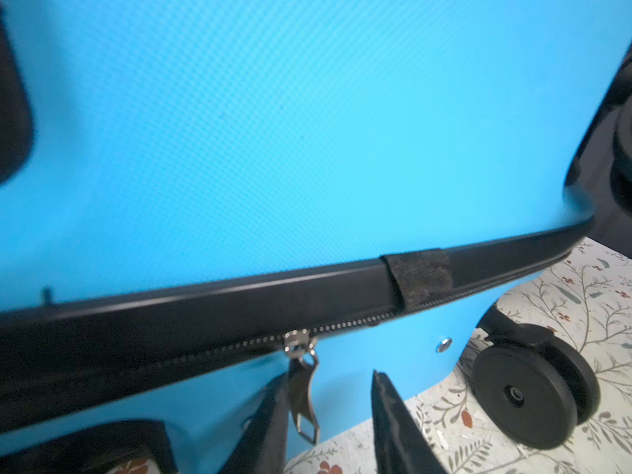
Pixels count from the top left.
Which is further off, point x=362, y=355 or point x=499, y=226?

point x=362, y=355

Which is further off, point x=582, y=61 or point x=597, y=234?

point x=597, y=234

Which is further off, point x=556, y=296 or point x=194, y=294?

point x=556, y=296

How far into the scene is point x=409, y=135, counting from the camera?

67 millimeters

Estimate the real-world distance between point x=362, y=355 and point x=499, y=226.

77 millimeters

